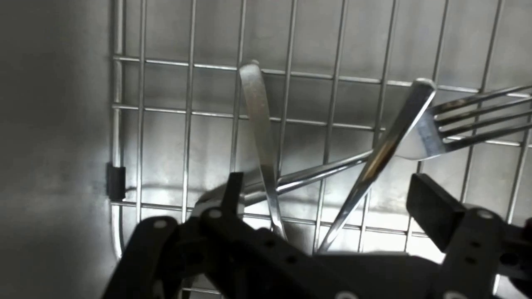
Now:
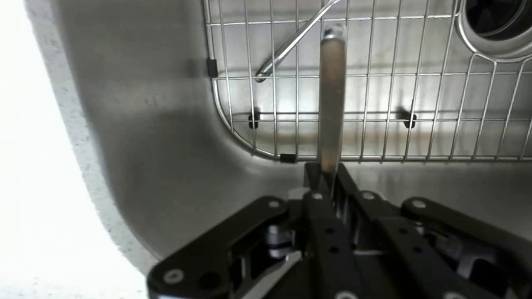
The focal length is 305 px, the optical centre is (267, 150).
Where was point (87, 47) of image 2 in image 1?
out of view
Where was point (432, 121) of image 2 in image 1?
out of view
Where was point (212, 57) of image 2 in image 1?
[116, 163]
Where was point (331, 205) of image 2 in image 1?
on the gripper
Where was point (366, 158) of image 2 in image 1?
out of view
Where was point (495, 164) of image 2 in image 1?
out of view
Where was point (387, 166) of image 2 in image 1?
out of view
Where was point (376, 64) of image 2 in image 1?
hidden
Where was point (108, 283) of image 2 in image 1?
out of view
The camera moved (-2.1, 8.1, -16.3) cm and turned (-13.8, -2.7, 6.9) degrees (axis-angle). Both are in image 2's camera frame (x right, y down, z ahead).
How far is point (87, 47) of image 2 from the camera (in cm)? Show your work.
Same point in image 1: out of view, so can't triangulate
Depth ≈ 17.4 cm
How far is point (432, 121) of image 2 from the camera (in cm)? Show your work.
Same point in image 1: out of view, so can't triangulate
Depth ≈ 37.9 cm
